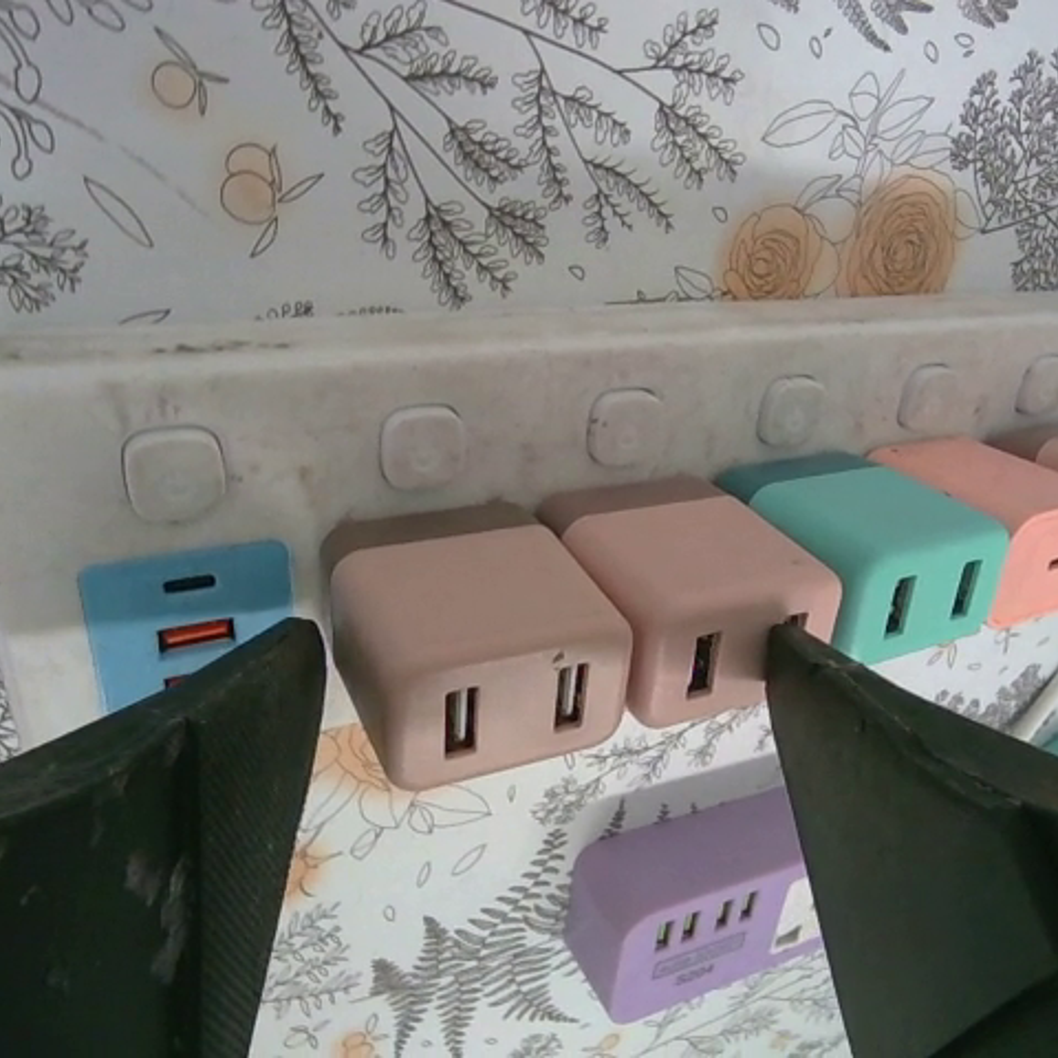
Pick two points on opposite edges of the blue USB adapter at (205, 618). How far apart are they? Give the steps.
Physical size ≈ 3.3 cm
Edges: (90, 640), (291, 603)
Size in the image = √((291 − 90)² + (640 − 603)²) = 204 px
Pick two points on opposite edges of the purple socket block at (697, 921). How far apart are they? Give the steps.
Physical size ≈ 5.8 cm
Edges: (658, 822), (723, 985)
Size in the image = √((723 − 658)² + (985 − 822)²) = 175 px
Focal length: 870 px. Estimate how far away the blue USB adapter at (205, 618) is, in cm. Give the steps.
Distance = focal length × physical size ÷ size in the image = 870 × 3.3 ÷ 204 = 14.1 cm
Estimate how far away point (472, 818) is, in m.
0.244
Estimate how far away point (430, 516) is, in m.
0.157
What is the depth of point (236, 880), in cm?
10.9
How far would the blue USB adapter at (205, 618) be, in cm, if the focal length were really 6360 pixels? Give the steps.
Distance = focal length × physical size ÷ size in the image = 6360 × 3.3 ÷ 204 = 102.9 cm
